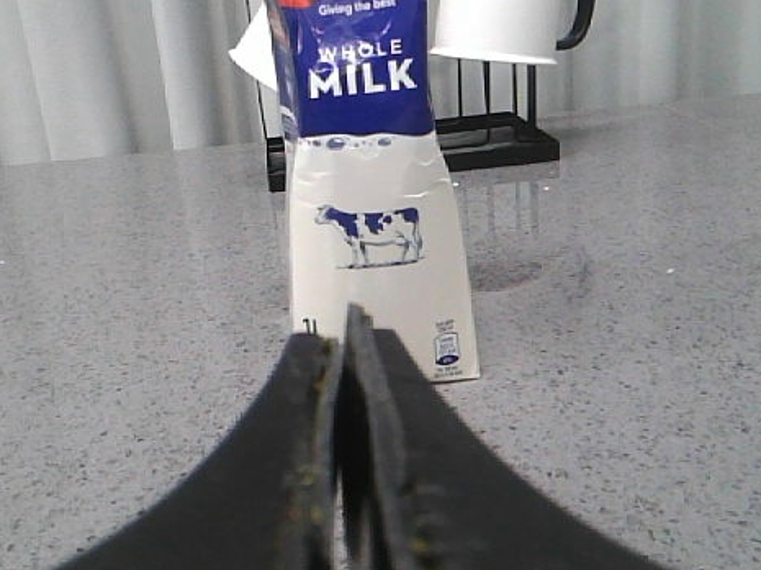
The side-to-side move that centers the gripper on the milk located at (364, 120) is 11 millimetres right.
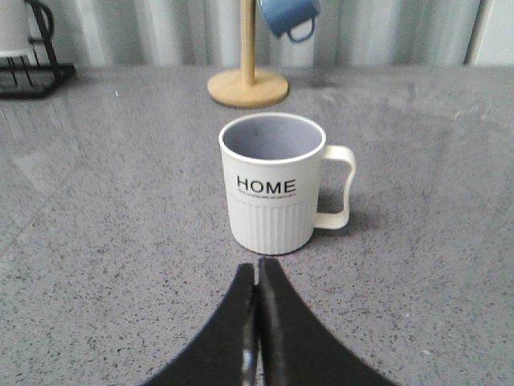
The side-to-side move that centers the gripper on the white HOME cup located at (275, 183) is 12 millimetres right.
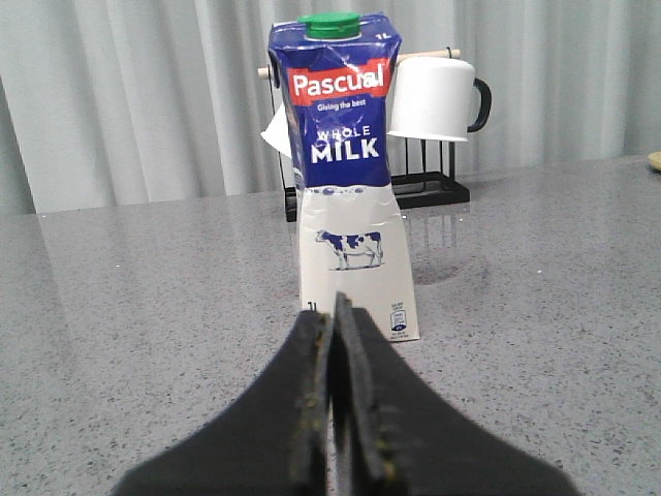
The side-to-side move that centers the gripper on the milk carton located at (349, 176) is 13 millimetres right.
